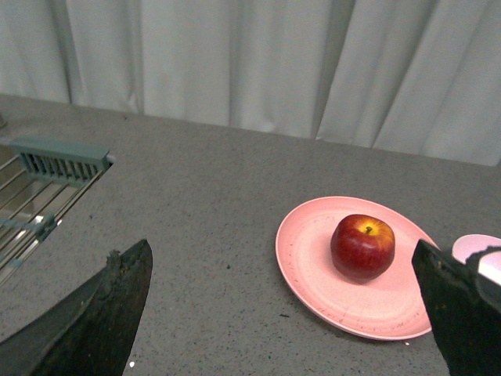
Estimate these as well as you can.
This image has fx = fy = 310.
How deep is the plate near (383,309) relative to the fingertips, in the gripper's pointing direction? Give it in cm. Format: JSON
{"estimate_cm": 17.6}
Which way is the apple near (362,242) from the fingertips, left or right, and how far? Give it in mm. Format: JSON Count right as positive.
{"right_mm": 121}
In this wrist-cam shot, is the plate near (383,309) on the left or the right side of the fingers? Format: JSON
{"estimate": "right"}
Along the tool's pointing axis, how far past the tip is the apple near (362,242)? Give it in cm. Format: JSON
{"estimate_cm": 20.6}
